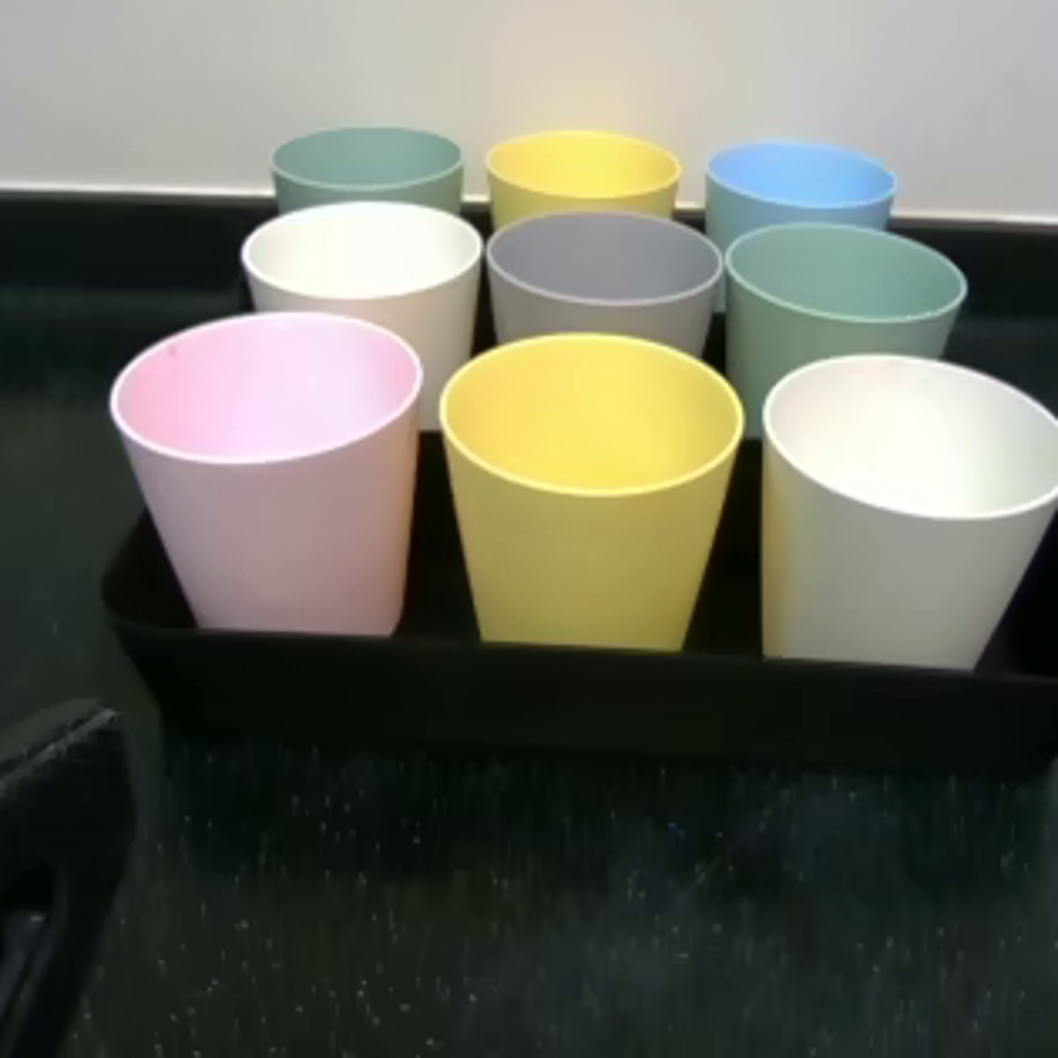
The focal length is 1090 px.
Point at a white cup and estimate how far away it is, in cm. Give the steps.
Pixel: (918, 451)
Endpoints: (918, 361), (918, 663)
Size in pixels = 663 - 361 = 302 px
Actual size ≈ 8.0 cm
Depth = focal length · actual size / size in pixels = 1090 · 8.0 / 302 = 28.9 cm
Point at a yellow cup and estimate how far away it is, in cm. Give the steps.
Pixel: (589, 418)
Endpoints: (577, 641), (596, 336)
Size in pixels = √((596 - 577)² + (641 - 336)²) = 306 px
Actual size ≈ 8.2 cm
Depth = focal length · actual size / size in pixels = 1090 · 8.2 / 306 = 29.2 cm
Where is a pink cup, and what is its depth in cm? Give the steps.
Pixel: (260, 404)
Endpoints: (257, 630), (269, 314)
Size in pixels = √((269 - 257)² + (630 - 314)²) = 316 px
Actual size ≈ 8.6 cm
Depth = focal length · actual size / size in pixels = 1090 · 8.6 / 316 = 29.7 cm
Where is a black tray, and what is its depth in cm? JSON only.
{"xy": [431, 686], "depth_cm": 27.5}
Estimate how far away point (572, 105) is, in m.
0.465
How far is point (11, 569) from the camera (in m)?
0.343
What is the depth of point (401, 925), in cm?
24.7
